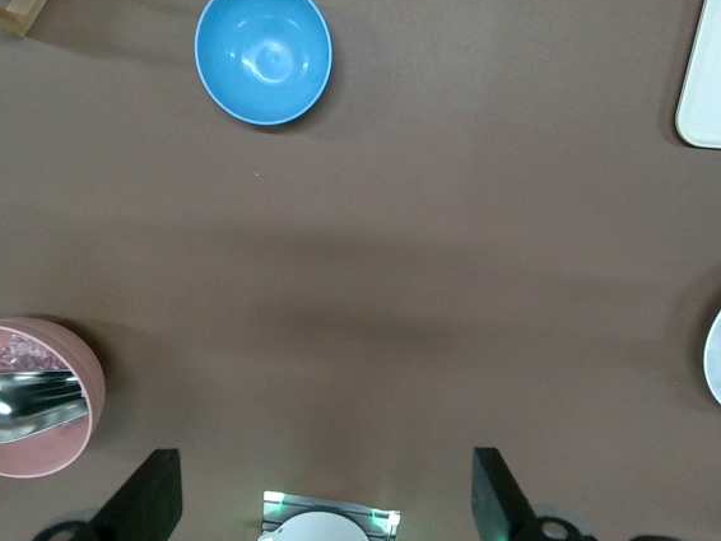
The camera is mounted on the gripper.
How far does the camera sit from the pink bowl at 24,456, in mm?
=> Approx. 599 millimetres
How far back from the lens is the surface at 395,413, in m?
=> Approx. 0.64 metres
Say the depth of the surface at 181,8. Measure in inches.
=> Approx. 20 inches
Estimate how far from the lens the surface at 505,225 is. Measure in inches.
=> Approx. 22 inches
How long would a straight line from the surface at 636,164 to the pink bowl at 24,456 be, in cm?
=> Approx. 80 centimetres
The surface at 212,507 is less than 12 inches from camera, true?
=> No
